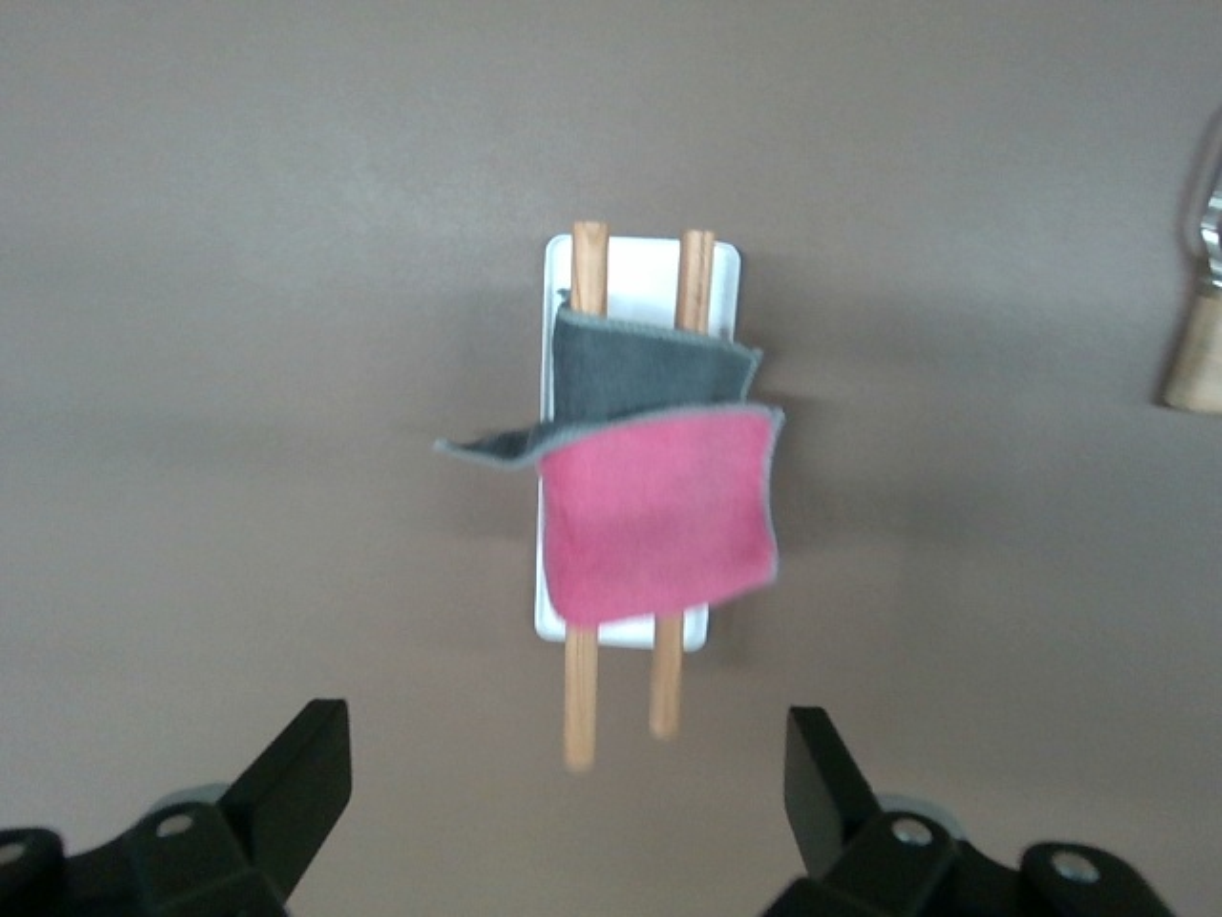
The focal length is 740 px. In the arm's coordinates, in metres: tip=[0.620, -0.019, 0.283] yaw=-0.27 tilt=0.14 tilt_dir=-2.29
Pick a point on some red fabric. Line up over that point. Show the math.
Red fabric: at (655, 505)
Going straight down, the gripper lands at: (614, 537)
Offset right in the picture ~ 0.018 m
Offset up in the picture ~ 0.011 m
Picture right, in the arm's axes = (cos(yaw), sin(yaw)) = (cos(-0.27), sin(-0.27)) = (0.964, -0.267)
Picture up, in the arm's axes = (-sin(yaw), cos(yaw)) = (0.267, 0.964)
Move = offset right * picture right + offset up * picture up = 0.018 * (0.964, -0.267) + 0.011 * (0.267, 0.964) = (0.020, 0.006) m
Target = tip + move = (0.620, -0.019) + (0.020, 0.006) = (0.640, -0.013) m
Length of the move = sqrt(0.020**2 + 0.006**2) = 0.021 m
Lined up already (within 0.02 m)? 0.021 >= 0.02, so no
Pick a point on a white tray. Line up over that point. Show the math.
White tray: at (642, 266)
Going straight down, the gripper lands at: (614, 537)
Offset right in the picture ~ 0.010 m
Offset up in the picture ~ 0.116 m
Picture right, in the arm's axes = (cos(yaw), sin(yaw)) = (cos(-0.27), sin(-0.27)) = (0.964, -0.267)
Picture up, in the arm's axes = (-sin(yaw), cos(yaw)) = (0.267, 0.964)
Move = offset right * picture right + offset up * picture up = 0.010 * (0.964, -0.267) + 0.116 * (0.267, 0.964) = (0.041, 0.109) m
Target = tip + move = (0.620, -0.019) + (0.041, 0.109) = (0.661, 0.090) m
Length of the move = sqrt(0.041**2 + 0.109**2) = 0.116 m
Lined up already (within 0.02 m)? 0.116 >= 0.02, so no
